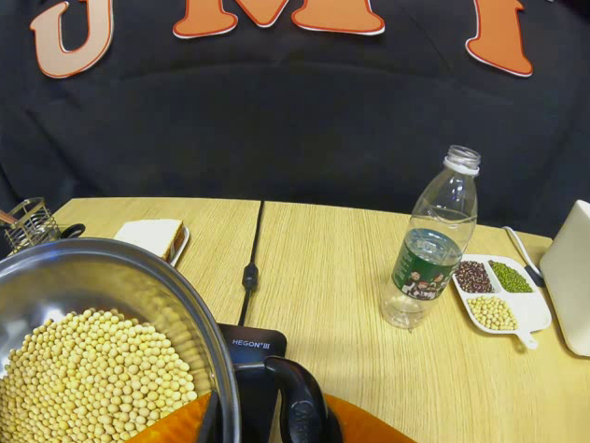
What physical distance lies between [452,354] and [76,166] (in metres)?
0.825

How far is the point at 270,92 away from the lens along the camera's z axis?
1.599 feet

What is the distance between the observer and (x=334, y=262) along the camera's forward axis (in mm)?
421

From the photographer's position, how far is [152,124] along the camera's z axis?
20.27 inches

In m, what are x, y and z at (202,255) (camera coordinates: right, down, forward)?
(-0.137, 0.055, 0.422)

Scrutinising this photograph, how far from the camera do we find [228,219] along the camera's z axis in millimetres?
517

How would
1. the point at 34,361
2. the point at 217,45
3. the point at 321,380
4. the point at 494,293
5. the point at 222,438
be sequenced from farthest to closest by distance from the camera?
the point at 217,45, the point at 494,293, the point at 321,380, the point at 34,361, the point at 222,438

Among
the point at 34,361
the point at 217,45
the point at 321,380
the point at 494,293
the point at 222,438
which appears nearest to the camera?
the point at 222,438

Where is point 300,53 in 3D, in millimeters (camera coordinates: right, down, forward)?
(18, -331, 442)

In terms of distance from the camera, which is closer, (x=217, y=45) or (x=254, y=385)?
(x=254, y=385)

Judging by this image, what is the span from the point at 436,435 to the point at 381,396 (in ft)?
0.251

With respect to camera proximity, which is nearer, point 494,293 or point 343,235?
point 494,293

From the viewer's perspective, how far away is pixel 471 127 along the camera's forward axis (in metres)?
0.479

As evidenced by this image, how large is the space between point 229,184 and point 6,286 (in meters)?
0.481

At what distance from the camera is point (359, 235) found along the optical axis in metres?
0.481

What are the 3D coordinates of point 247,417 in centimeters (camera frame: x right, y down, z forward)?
(-3.2, 16.3, 17.5)

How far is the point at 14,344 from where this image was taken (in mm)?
151

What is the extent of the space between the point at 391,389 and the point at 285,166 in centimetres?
47.0

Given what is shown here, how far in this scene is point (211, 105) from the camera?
0.499 m

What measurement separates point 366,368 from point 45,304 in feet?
1.040

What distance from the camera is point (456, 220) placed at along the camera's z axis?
0.758ft

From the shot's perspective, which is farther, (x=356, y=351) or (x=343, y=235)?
(x=343, y=235)

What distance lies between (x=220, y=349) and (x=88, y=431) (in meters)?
0.132
